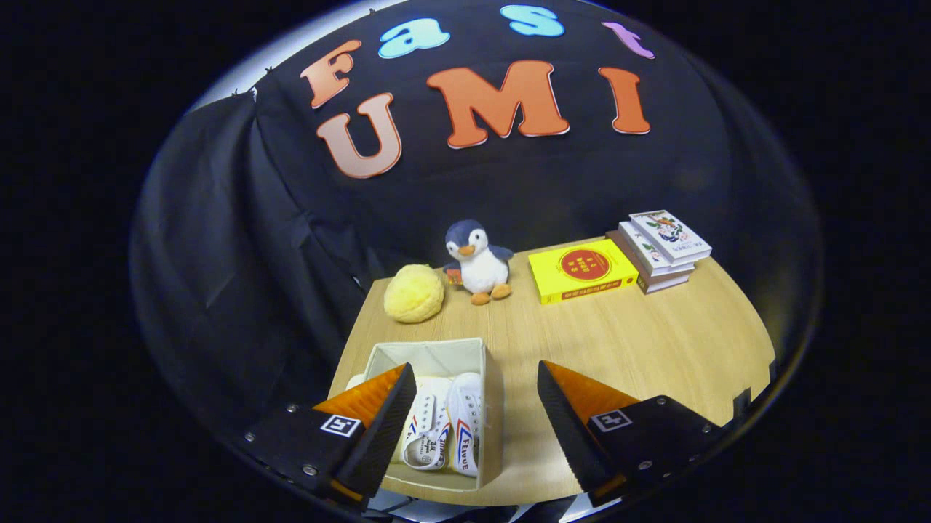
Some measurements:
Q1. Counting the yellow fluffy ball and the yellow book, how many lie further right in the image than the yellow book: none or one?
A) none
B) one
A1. A) none

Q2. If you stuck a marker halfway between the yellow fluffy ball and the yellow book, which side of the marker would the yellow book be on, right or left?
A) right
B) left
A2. A) right

